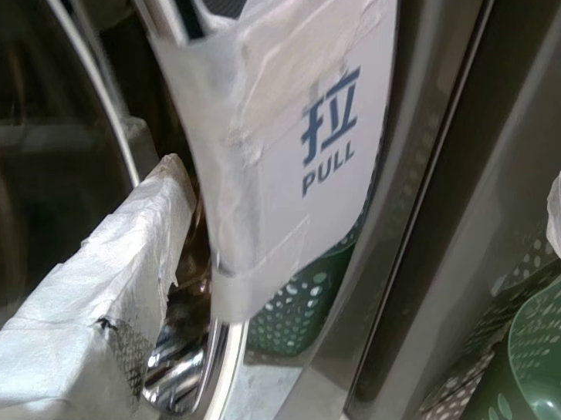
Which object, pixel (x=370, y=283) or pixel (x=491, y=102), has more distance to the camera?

Pixel (x=370, y=283)

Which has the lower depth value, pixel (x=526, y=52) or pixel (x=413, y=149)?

Pixel (x=526, y=52)

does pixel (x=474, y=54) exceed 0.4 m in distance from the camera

No

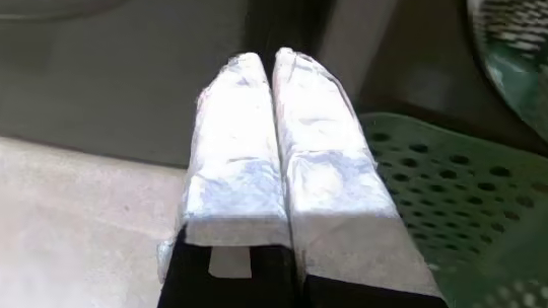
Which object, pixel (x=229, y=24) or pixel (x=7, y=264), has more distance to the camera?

Pixel (x=7, y=264)

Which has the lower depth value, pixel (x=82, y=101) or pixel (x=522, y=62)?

Pixel (x=522, y=62)

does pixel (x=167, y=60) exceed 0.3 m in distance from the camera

Yes

